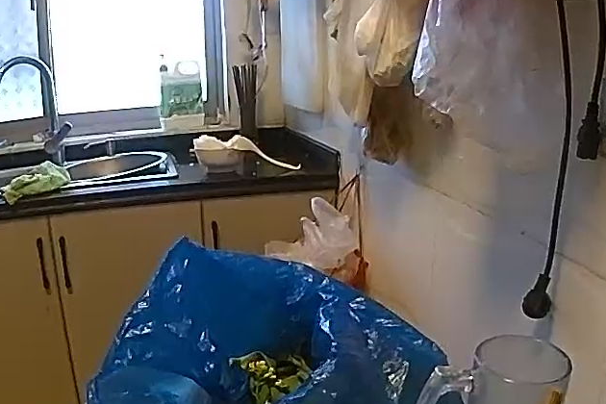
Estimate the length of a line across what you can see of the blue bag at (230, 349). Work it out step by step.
Real size ≈ 40.6 cm
Edges: (101, 367), (410, 325)
Size in the image = sqrt((410 - 101)^2 + (367 - 325)^2) = 312 px
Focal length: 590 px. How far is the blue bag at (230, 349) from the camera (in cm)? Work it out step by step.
Depth = focal length * real size / size in the image = 590 * 40.6 / 312 = 76.8 cm
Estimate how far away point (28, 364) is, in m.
1.46
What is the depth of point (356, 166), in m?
1.28
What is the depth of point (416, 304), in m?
1.04
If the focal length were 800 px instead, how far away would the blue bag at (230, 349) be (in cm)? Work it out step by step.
Depth = focal length * real size / size in the image = 800 * 40.6 / 312 = 104.1 cm
